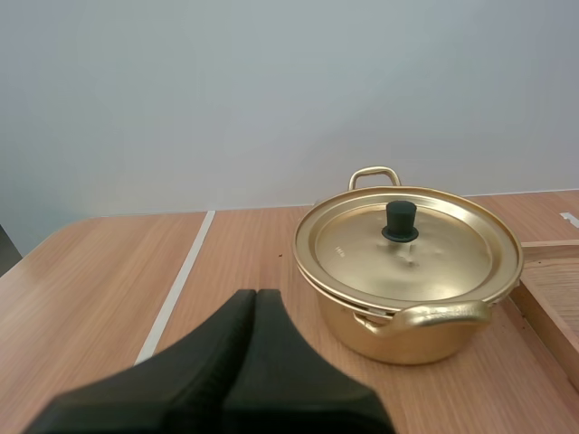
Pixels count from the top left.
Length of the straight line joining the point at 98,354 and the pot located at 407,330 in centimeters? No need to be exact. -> 25 centimeters
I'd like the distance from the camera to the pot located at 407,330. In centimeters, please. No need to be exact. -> 20 centimeters
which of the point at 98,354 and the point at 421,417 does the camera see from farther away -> the point at 98,354
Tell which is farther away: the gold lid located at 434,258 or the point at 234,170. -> the point at 234,170
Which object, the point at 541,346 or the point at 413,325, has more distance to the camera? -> the point at 541,346
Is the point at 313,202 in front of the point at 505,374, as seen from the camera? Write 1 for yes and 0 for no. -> 0
